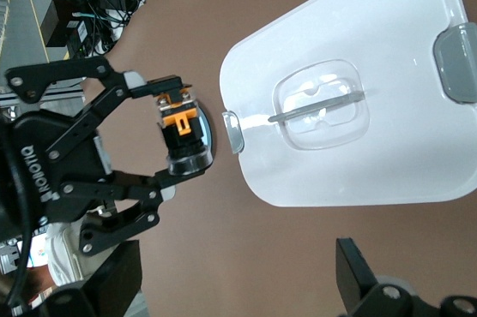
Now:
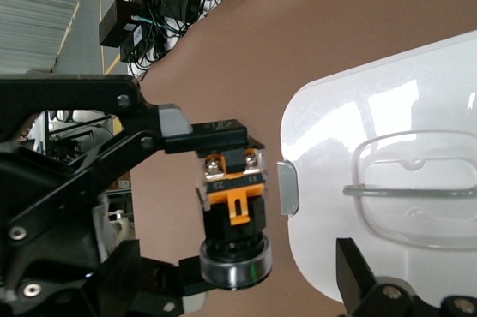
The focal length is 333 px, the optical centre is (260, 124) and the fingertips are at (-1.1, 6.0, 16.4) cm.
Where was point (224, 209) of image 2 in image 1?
[174, 126]
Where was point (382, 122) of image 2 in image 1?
[287, 64]
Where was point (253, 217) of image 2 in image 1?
[193, 129]
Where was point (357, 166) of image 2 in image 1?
[278, 102]
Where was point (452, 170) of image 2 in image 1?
[335, 89]
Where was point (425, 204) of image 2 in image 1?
[324, 117]
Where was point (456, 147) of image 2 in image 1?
[335, 72]
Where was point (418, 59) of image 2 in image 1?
[302, 12]
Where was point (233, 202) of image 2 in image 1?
[179, 121]
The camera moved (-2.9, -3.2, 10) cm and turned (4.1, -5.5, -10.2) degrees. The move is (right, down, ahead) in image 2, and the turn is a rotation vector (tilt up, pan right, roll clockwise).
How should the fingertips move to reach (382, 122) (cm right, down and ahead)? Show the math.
In image 1: (287, 64)
Lens distortion: small
Without the rotation = (287, 64) rotated by (-4.1, 5.5, 10.2) degrees = (327, 96)
Parallax in x = 327 - 382 = -55 px
Pixels from centre = 327 - 260 = 67 px
Depth = (focal length * move right - pixels from centre * move ahead) / parallax = (333 * (-2.9) - 67 * 10) / (-55) = (-965.7 - 670) / (-55) = -1635.7 / (-55) = 29.7 cm
Right of the camera = (x - centre x) * depth / focal length = (382 - 260) * 29.7 / 333 = 10.9 cm
Down from the camera = (y - centre y) * depth / focal length = (122 - 124) * 29.7 / 333 = -0.2 cm
From the fingertips = (right, down, depth) - fingertips = (10.9, -0.2, 29.7) - (-1.1, 6.0, 16.4) = (12.0, -6.2, 13.3) cm
Between the fingers? no
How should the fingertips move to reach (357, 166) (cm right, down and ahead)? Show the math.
In image 1: (278, 102)
Lens distortion: small
Without the rotation = (278, 102) rotated by (-4.1, 5.5, 10.2) degrees = (312, 132)
Parallax in x = 312 - 357 = -45 px
Pixels from centre = 312 - 260 = 52 px
Depth = (focal length * move right - pixels from centre * move ahead) / parallax = (333 * (-2.9) - 52 * 10) / (-45) = (-965.7 - 520) / (-45) = -1485.7 / (-45) = 33.0 cm
Right of the camera = (x - centre x) * depth / focal length = (357 - 260) * 33.0 / 333 = 9.6 cm
Down from the camera = (y - centre y) * depth / focal length = (166 - 124) * 33.0 / 333 = 4.2 cm
From the fingertips = (right, down, depth) - fingertips = (9.6, 4.2, 33.0) - (-1.1, 6.0, 16.4) = (10.7, -1.8, 16.6) cm
Between the fingers? no
